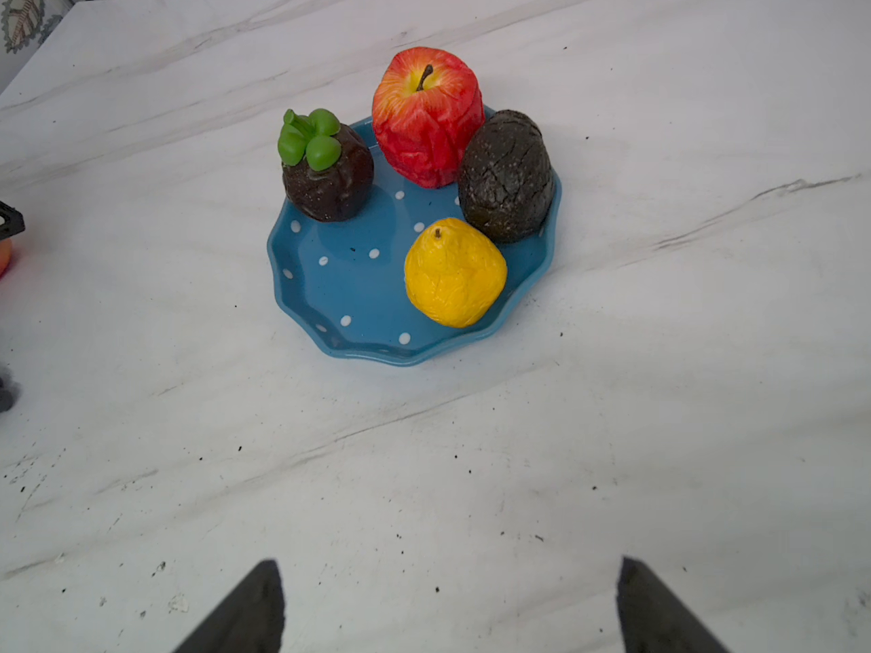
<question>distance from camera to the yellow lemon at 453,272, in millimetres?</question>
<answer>I'd estimate 237 millimetres.</answer>
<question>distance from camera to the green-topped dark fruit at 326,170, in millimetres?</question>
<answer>I'd estimate 287 millimetres.</answer>
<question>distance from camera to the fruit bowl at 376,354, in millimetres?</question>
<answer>I'd estimate 265 millimetres.</answer>
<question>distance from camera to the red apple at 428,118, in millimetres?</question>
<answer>I'd estimate 268 millimetres.</answer>
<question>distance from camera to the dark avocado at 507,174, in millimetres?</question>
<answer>I'd estimate 247 millimetres.</answer>
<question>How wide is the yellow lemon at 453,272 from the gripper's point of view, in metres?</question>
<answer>It measures about 0.053 metres.</answer>
